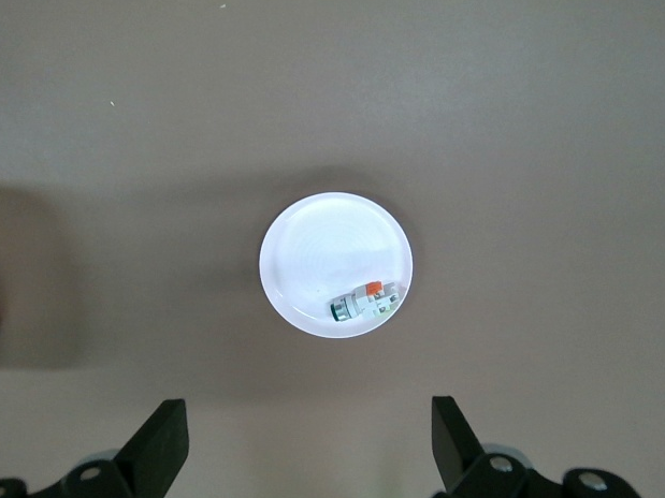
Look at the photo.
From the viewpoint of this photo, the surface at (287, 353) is 55.6 centimeters away.
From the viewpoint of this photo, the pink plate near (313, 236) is 50.5 centimeters away.
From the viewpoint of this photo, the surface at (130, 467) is 11.3 centimeters away.
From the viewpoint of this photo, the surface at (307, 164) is 48.7 centimeters away.
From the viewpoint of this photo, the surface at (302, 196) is 49.8 centimeters away.
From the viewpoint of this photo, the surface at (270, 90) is 46.8 centimeters away.
